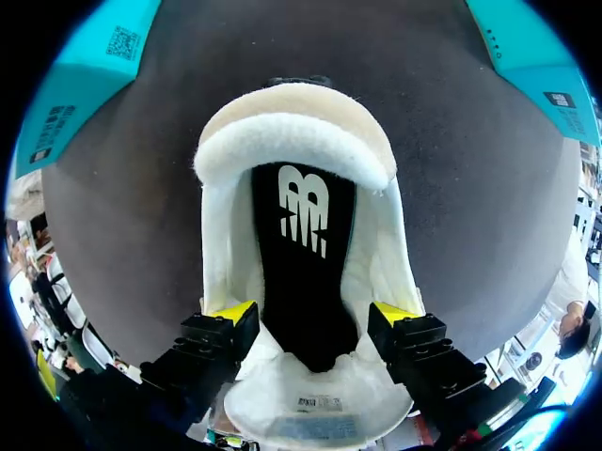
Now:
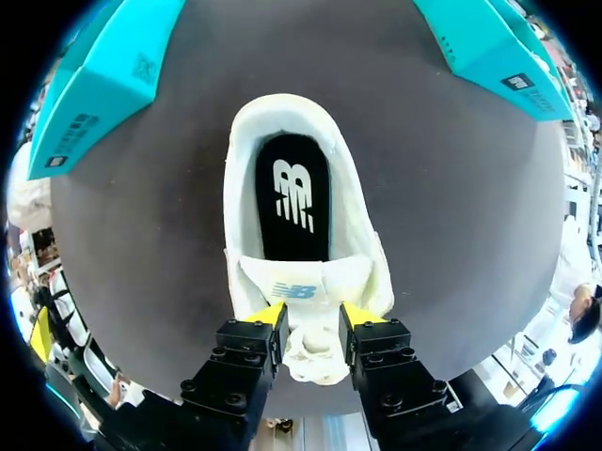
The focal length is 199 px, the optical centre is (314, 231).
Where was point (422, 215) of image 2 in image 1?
[442, 229]
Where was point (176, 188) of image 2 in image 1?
[162, 181]
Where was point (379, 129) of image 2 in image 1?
[410, 124]
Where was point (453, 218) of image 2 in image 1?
[472, 233]
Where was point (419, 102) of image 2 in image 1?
[456, 99]
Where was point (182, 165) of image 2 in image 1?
[167, 155]
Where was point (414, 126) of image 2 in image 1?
[449, 126]
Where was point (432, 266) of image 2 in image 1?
[441, 280]
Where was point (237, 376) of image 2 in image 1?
on the gripper
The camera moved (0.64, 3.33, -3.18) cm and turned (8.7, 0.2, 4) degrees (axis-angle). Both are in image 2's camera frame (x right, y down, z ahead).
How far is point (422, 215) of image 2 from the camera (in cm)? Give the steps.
In image 1: (442, 229)
Lens distortion: too large to triangulate
Estimated depth ~ 20.6 cm
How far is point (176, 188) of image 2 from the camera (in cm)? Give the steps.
In image 1: (162, 181)
Lens distortion: too large to triangulate
Estimated depth ~ 18.3 cm
